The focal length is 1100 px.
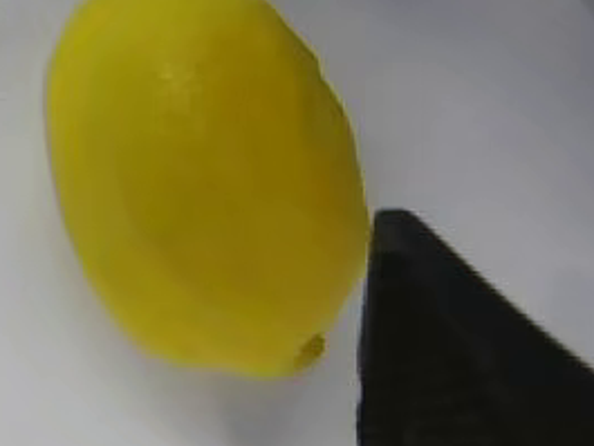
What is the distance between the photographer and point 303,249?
0.577 feet

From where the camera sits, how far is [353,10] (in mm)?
236

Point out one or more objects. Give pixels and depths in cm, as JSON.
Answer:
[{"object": "fruit", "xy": [207, 169], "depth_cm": 16.8}]

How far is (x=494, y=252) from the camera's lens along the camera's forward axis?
23.8cm

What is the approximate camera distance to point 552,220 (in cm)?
24.3

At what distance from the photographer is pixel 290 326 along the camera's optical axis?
179mm

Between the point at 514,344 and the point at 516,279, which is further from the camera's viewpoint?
the point at 516,279

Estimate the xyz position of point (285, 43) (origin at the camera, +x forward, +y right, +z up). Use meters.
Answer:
(0.184, -0.002, 0.030)

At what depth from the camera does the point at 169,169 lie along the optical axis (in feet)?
0.55

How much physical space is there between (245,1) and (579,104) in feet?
0.31

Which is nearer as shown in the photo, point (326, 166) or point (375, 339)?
point (375, 339)

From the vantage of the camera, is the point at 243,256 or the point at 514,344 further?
the point at 243,256

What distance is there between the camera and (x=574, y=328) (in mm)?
241

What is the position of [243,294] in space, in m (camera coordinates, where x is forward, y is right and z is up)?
(0.174, -0.008, -0.011)

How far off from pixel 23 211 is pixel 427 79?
9.0 cm

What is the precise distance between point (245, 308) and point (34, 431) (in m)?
0.06

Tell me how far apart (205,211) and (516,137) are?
0.318 feet

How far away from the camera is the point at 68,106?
0.18m
